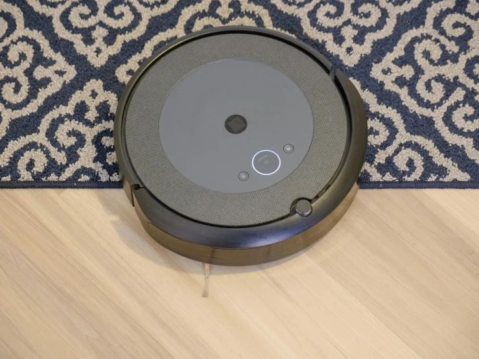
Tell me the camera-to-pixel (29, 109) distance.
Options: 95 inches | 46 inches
46 inches
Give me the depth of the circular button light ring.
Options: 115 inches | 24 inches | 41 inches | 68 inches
41 inches
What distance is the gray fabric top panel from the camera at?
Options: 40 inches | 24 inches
40 inches
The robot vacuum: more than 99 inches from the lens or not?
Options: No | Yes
No
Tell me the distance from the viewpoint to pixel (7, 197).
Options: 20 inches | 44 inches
44 inches
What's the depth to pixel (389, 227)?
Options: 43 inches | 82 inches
43 inches
